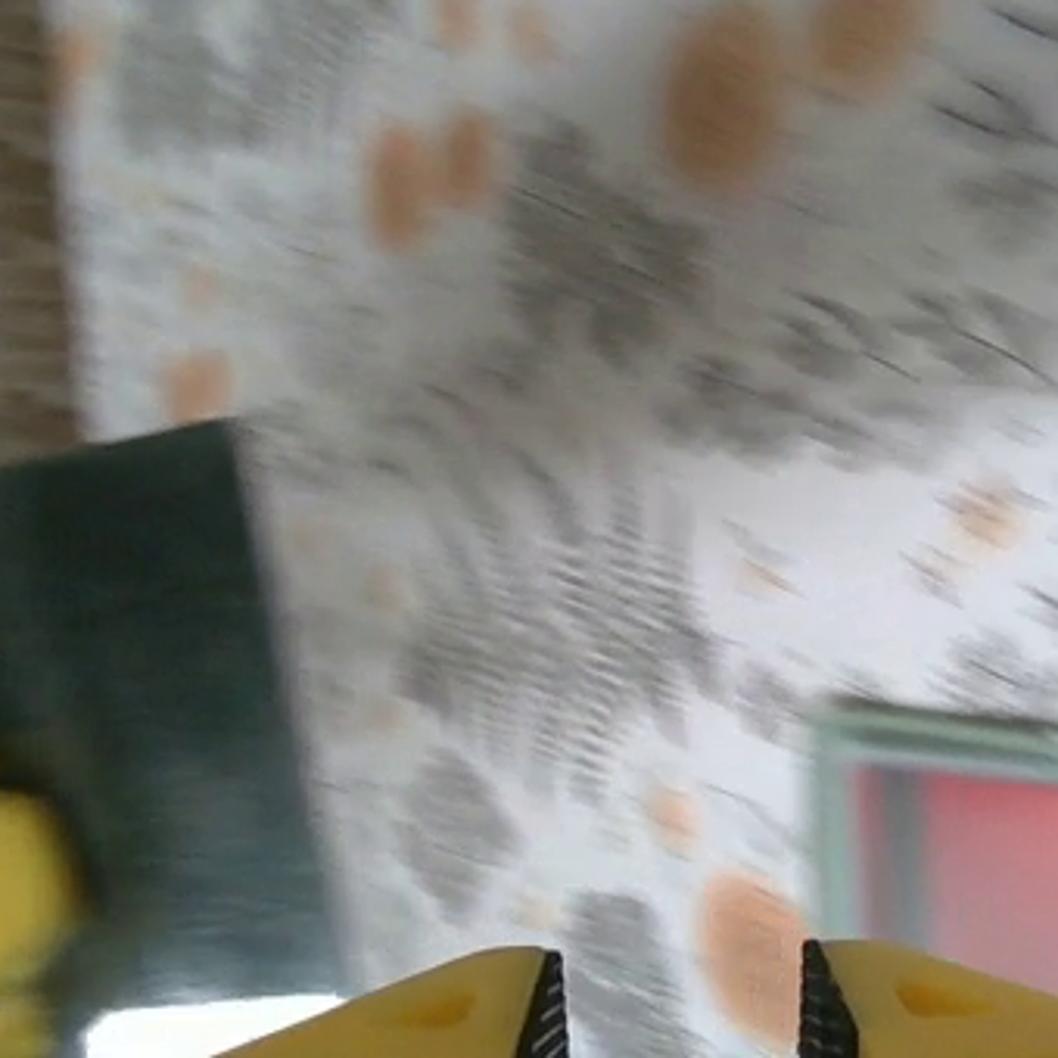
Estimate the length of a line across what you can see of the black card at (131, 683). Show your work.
Physical size: about 6.4 cm
Edges: (77, 452), (205, 1000)
Apparent size = sqrt((205 - 77)^2 + (1000 - 452)^2) = 563 px
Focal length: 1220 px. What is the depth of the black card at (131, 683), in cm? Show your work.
Distance from the camera = focal length * physical size / apparent size = 1220 * 6.4 / 563 = 13.9 cm
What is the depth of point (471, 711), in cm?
37.0
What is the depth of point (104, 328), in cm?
61.7
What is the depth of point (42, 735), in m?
0.14
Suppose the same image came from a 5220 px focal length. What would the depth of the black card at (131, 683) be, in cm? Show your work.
Distance from the camera = focal length * physical size / apparent size = 5220 * 6.4 / 563 = 59.3 cm
